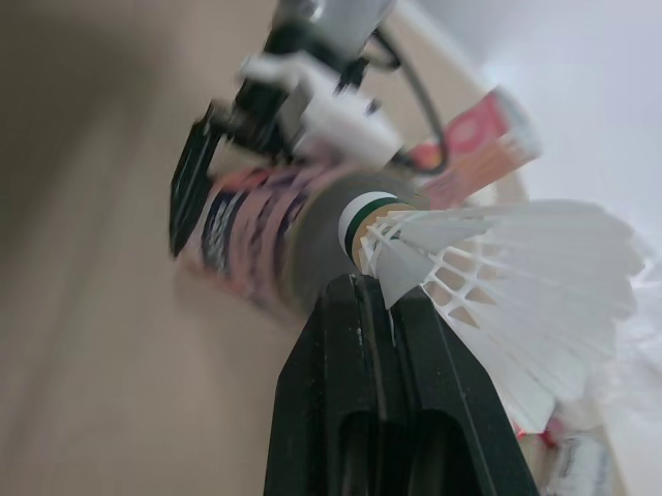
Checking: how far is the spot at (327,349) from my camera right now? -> Estimated at 6.4 cm.
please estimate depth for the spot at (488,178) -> I'd say 35.0 cm.
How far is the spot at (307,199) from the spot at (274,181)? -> Roughly 3.0 cm in a straight line.
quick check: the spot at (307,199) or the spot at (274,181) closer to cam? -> Looks like the spot at (307,199).
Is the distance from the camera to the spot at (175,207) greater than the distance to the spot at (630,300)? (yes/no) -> yes
